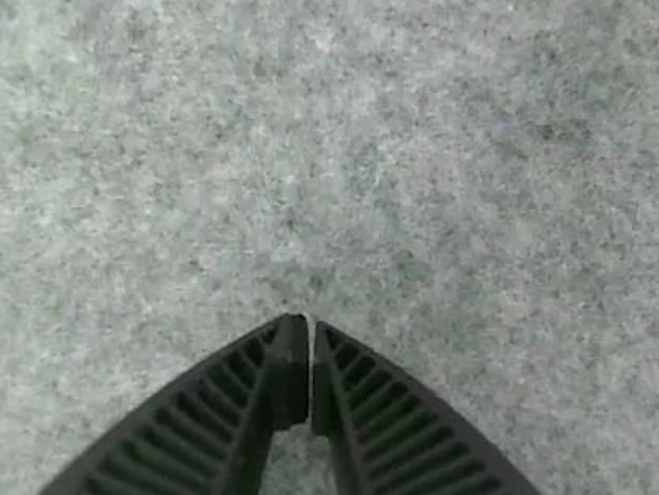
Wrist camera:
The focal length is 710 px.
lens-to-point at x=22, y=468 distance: 6 in
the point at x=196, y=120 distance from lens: 6 in
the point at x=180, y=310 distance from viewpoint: 6 in
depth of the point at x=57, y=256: 6 in
